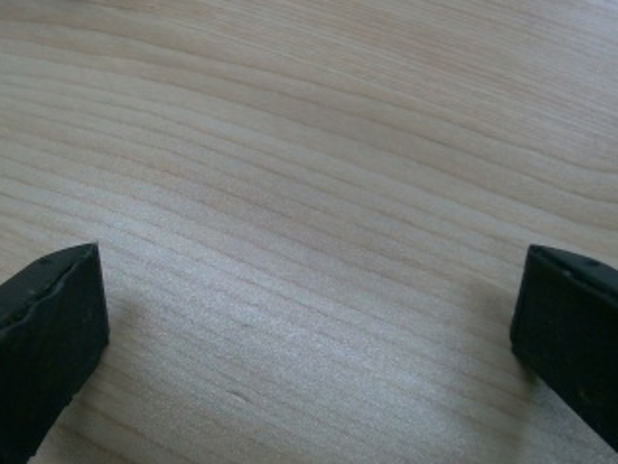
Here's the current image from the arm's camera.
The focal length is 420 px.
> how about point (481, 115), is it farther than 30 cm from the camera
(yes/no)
No
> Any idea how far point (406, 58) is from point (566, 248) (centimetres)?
About 7.4 cm
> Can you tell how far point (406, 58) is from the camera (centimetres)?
About 13.9 cm
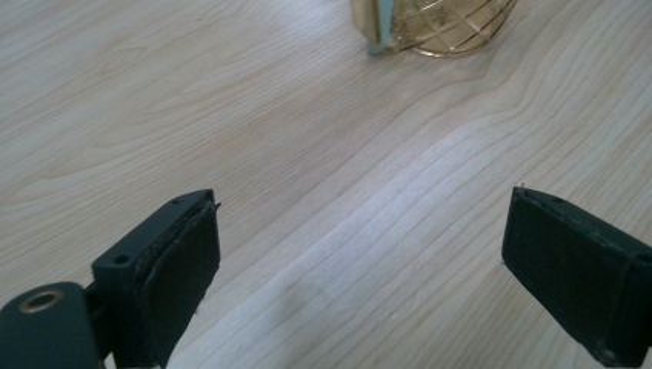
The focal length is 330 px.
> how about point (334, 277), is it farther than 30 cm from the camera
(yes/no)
No
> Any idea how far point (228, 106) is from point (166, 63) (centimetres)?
About 5.7 cm
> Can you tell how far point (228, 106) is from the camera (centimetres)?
About 19.0 cm
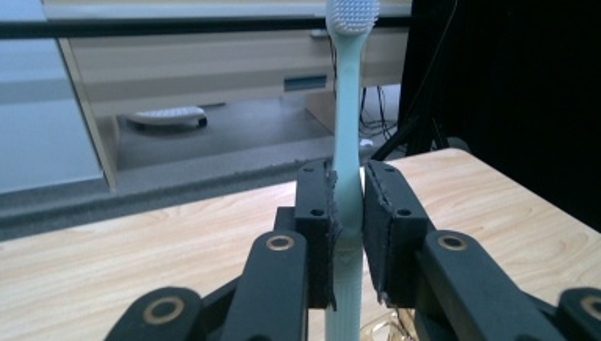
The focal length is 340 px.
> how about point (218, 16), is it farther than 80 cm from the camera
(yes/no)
Yes
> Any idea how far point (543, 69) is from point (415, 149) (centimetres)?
About 59.4 cm
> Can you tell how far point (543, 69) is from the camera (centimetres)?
About 113.5 cm
